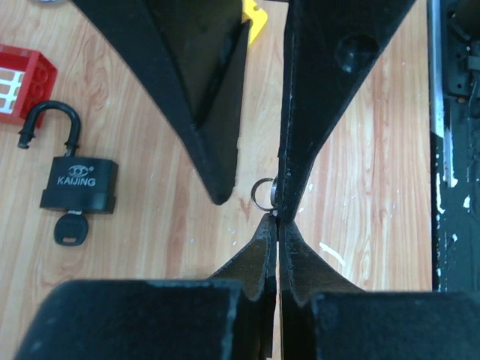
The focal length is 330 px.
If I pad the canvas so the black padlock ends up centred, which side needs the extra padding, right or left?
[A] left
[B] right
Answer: A
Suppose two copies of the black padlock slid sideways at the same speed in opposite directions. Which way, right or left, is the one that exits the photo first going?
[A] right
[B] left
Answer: B
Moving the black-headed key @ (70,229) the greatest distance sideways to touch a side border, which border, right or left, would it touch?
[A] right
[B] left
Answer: A
